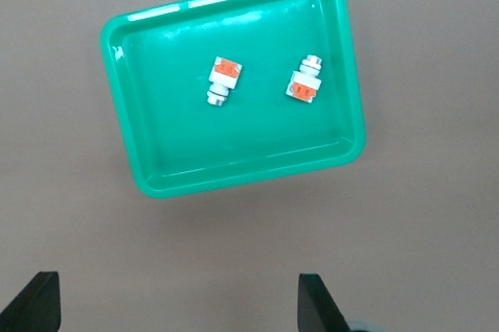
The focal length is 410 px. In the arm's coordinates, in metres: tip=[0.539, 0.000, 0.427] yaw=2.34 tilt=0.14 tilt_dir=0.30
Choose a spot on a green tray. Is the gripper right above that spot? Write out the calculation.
Green tray: at (189, 145)
Spot straight below the gripper: (217, 110)
Gap right in the image ~ -0.042 m
Gap up in the image ~ -0.053 m
Image right, in the arm's axes = (cos(yaw), sin(yaw)) = (cos(2.34), sin(2.34)) = (-0.696, 0.718)
Image up, in the arm's axes = (-sin(yaw), cos(yaw)) = (-0.718, -0.696)
Move = gap right * image right + gap up * image up = -0.042 * (-0.696, 0.718) + (-0.053) * (-0.718, -0.696) = (0.067, 0.007) m
Target = tip + move = (0.539, 0.000) + (0.067, 0.007) = (0.606, 0.007) m
Length of the move = sqrt(0.067**2 + 0.007**2) = 0.067 m
Lined up (within 0.02 m)? 0.067 >= 0.02, so no
